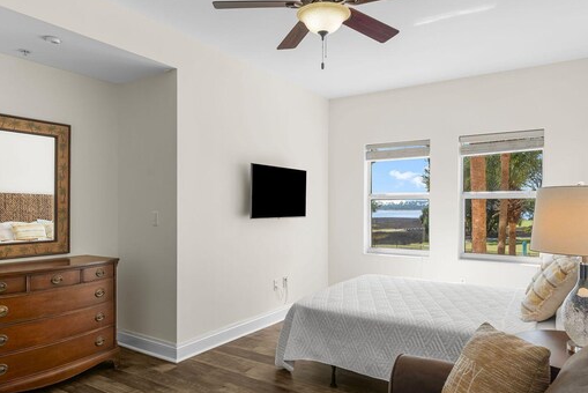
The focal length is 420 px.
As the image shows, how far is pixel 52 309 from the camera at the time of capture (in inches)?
116

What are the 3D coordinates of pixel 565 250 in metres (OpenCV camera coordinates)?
(1.06, 0.21, 1.64)

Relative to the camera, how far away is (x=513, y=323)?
101 inches

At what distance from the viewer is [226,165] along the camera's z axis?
3943mm

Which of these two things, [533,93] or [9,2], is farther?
[533,93]

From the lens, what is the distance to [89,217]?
372 centimetres

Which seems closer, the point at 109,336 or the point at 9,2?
the point at 9,2

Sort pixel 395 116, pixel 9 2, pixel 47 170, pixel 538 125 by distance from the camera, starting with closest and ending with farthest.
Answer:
pixel 9 2, pixel 47 170, pixel 538 125, pixel 395 116

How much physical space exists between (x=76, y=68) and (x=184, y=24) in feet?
3.34

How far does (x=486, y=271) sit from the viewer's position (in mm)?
4433

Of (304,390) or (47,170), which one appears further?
(47,170)

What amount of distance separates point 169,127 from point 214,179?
605 millimetres

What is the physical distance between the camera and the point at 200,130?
3.68 meters

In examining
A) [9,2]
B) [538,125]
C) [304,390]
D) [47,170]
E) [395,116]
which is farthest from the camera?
[395,116]

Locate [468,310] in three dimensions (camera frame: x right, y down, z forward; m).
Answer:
(1.19, 0.78, 2.84)

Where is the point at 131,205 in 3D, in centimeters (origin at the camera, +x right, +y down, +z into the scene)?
(-149, 8, 381)

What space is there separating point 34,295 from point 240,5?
232 cm

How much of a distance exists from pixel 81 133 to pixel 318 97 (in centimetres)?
282

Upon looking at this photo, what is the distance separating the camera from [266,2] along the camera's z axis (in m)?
2.23

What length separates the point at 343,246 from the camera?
540cm

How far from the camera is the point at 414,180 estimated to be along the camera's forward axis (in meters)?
5.07

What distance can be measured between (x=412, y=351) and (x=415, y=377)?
955 millimetres

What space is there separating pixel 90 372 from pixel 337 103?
159 inches
